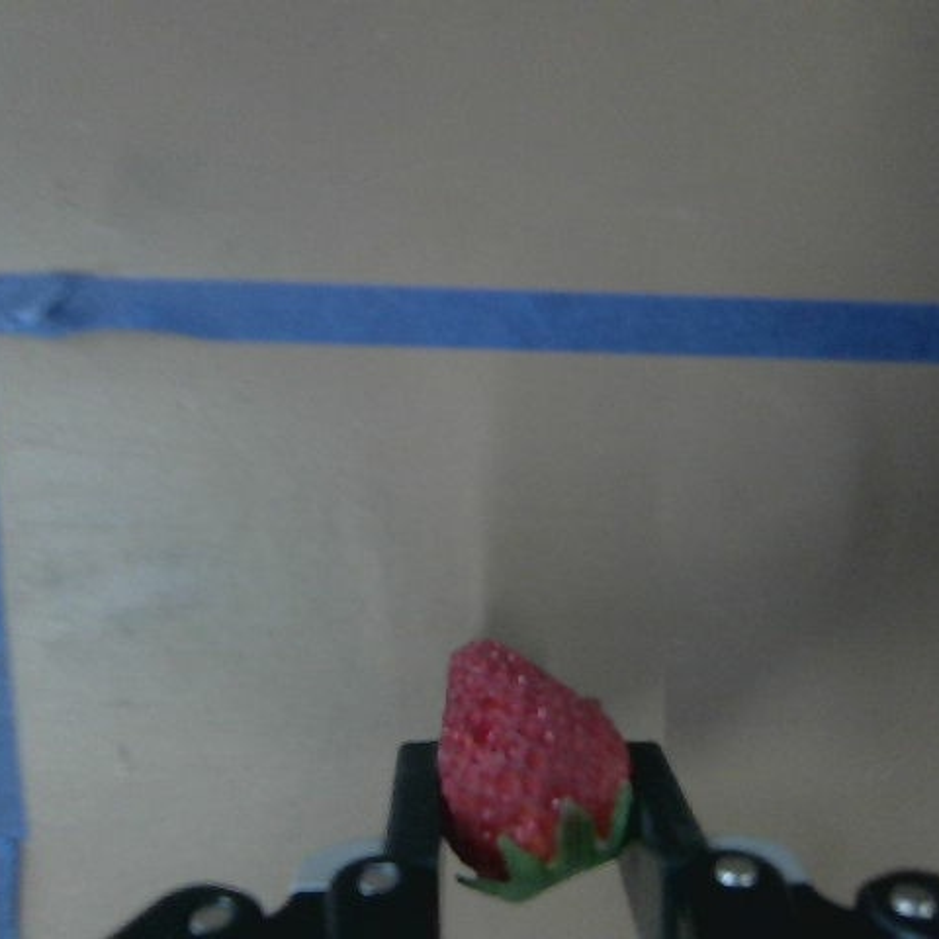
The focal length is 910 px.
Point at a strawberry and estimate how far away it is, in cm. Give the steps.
Position in the image: (533, 763)
Edges: (535, 666), (535, 893)
Size in pixels = 893 − 666 = 227 px
Actual size ≈ 3.2 cm
Depth = focal length × actual size / size in pixels = 910 × 3.2 / 227 = 12.8 cm
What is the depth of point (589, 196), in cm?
14.9
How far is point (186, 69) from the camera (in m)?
0.145
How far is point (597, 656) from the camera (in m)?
0.168
